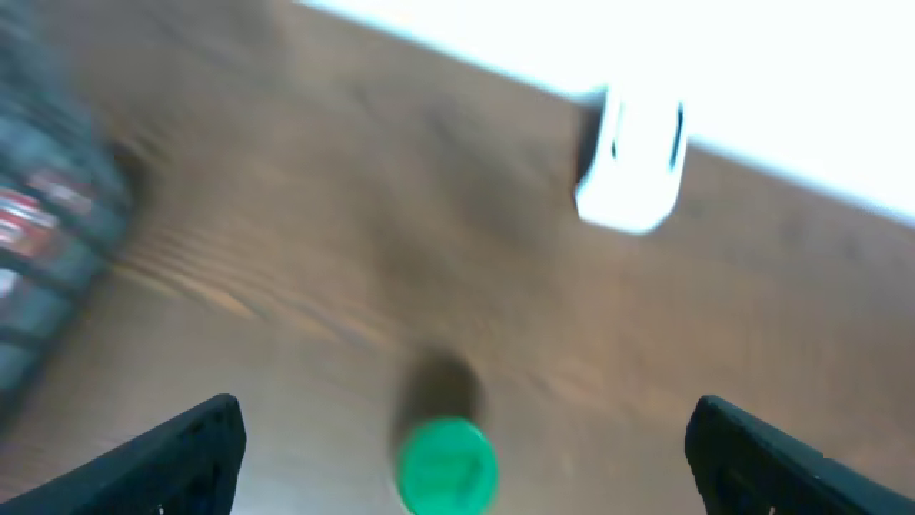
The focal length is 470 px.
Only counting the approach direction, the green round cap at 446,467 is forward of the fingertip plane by 0.14 metres.
